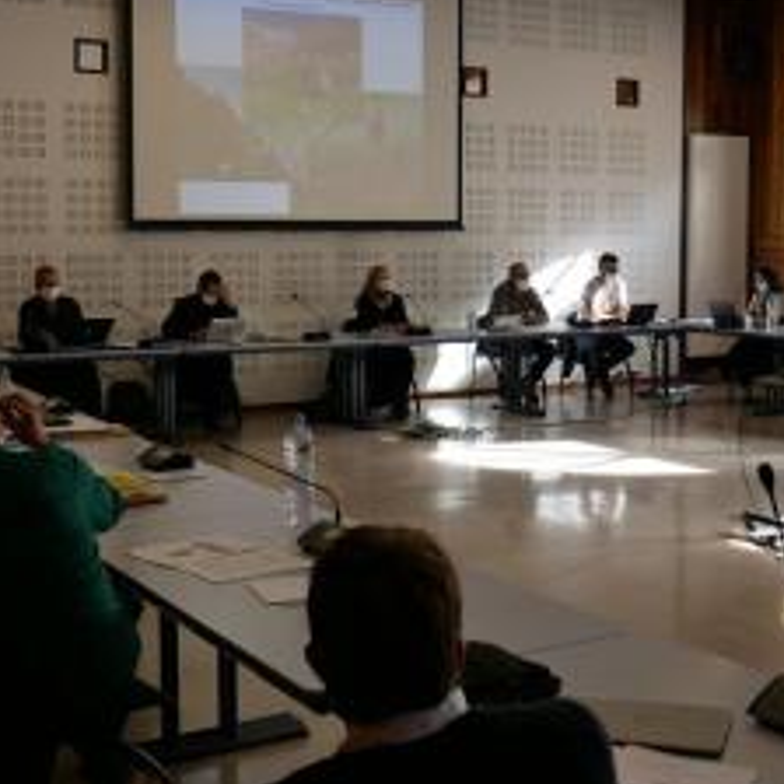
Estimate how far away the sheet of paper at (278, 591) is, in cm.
288.5
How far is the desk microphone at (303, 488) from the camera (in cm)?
319.0
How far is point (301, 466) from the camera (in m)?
3.633
